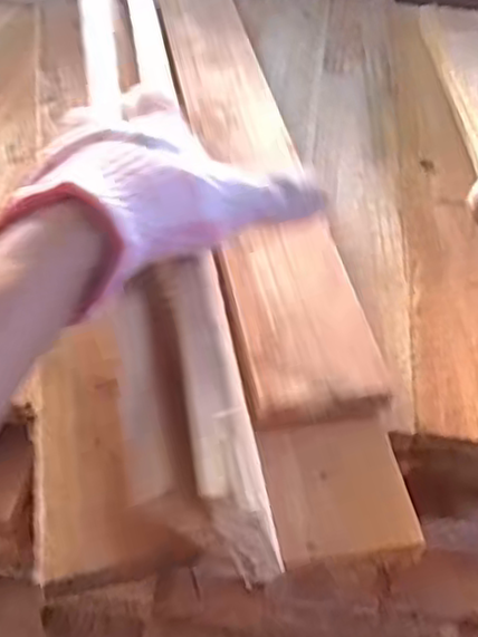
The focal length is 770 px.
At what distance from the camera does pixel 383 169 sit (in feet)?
1.713

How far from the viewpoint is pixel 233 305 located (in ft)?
1.249

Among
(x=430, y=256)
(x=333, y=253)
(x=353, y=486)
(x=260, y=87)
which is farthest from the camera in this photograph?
(x=260, y=87)

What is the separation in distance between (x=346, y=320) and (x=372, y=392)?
0.045 metres

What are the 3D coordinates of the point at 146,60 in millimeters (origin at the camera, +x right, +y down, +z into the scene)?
(-59, -164, 477)

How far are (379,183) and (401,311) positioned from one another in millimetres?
119

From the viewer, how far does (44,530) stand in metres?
0.312

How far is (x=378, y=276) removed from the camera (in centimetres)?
44.5

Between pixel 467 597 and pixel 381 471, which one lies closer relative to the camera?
pixel 381 471

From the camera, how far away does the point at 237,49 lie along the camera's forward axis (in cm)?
56.5

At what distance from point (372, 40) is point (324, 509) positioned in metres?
0.456

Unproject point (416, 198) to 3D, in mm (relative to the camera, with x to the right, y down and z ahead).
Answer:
(117, -80, 500)

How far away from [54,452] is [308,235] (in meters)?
0.175

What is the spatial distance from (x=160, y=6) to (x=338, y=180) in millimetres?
225

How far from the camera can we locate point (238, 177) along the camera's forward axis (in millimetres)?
349

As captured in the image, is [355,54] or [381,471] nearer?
[381,471]

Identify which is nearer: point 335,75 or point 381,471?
point 381,471

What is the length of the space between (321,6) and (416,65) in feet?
0.399

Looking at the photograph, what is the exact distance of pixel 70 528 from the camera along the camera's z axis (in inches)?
12.37

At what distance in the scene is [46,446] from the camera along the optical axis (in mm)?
336

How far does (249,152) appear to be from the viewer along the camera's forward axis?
472mm

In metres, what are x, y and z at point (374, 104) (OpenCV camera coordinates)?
(0.105, -0.165, 0.578)

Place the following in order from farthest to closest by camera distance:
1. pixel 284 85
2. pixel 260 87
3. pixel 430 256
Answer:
pixel 284 85 > pixel 260 87 > pixel 430 256
